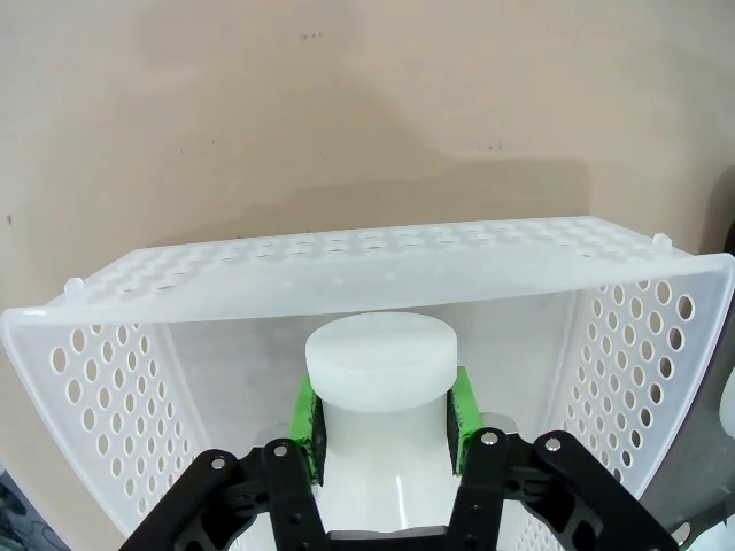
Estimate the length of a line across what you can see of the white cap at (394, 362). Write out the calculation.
Physical size ≈ 4.7 cm
Opposite edges: (307, 362), (456, 362)
Apparent size = 456 - 307 = 149 px
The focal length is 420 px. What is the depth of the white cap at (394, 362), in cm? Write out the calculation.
Distance = focal length * physical size / apparent size = 420 * 4.7 / 149 = 13.2 cm
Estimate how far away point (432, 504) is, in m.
0.135
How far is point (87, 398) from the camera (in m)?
0.113
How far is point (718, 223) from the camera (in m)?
0.163
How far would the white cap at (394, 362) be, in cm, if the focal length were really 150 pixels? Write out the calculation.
Distance = focal length * physical size / apparent size = 150 * 4.7 / 149 = 4.7 cm
